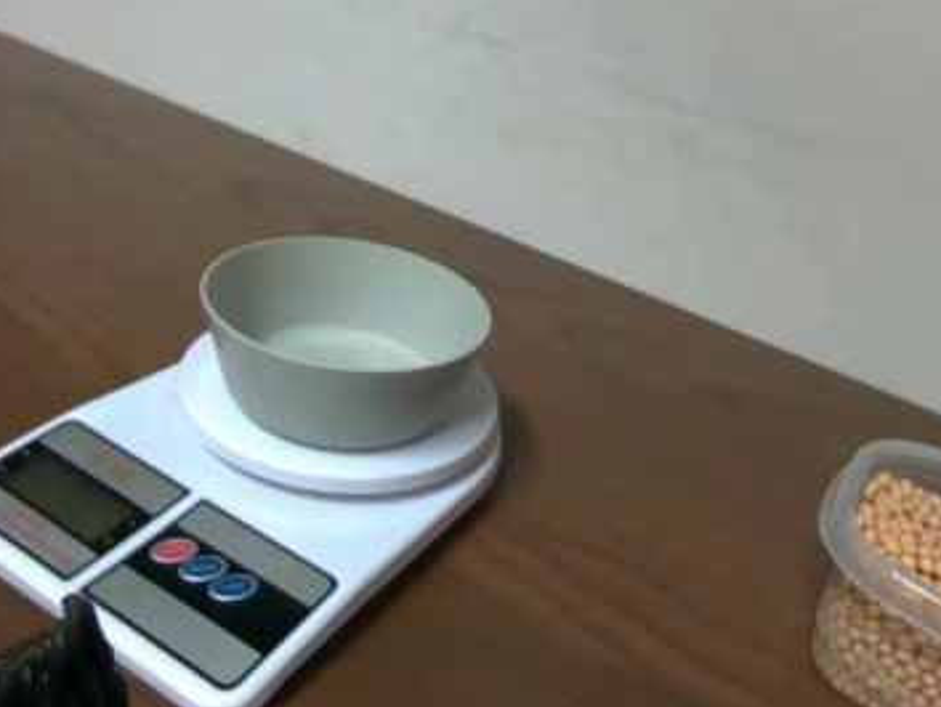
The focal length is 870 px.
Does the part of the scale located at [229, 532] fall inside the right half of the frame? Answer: no
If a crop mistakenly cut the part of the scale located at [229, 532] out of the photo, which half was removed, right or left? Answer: left
